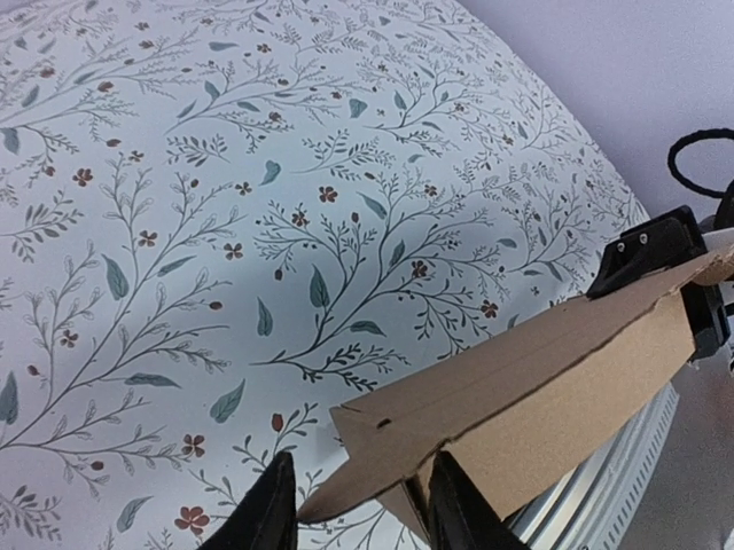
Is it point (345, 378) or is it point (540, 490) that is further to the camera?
point (345, 378)

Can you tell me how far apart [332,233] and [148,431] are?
0.19 metres

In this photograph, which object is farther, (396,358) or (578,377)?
(396,358)

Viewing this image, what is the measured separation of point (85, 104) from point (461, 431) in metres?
0.37

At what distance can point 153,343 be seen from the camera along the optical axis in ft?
0.71

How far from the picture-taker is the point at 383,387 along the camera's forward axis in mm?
237

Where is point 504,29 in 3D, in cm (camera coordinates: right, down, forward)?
(28.8, -49.2, 66.5)

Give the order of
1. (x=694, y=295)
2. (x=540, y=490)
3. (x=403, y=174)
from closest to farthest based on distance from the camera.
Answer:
1. (x=540, y=490)
2. (x=694, y=295)
3. (x=403, y=174)

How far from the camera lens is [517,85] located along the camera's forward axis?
0.55 meters

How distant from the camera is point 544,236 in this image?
0.40 m

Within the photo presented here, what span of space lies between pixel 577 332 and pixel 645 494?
1.136ft

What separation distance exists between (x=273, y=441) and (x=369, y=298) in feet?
0.41

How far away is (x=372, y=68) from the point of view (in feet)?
1.37

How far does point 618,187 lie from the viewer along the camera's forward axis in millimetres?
554

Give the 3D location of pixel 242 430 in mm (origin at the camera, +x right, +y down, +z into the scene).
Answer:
(-74, 98, 216)

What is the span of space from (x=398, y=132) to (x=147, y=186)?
0.24 metres

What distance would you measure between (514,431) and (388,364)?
0.16m

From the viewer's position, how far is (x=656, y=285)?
0.16 metres

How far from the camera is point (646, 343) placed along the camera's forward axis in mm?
145

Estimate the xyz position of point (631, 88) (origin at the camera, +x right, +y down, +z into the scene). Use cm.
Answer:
(47.7, -32.1, 53.3)

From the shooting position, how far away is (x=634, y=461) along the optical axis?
0.32 meters

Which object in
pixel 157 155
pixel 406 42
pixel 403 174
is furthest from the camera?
pixel 406 42

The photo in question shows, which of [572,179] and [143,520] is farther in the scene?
[572,179]
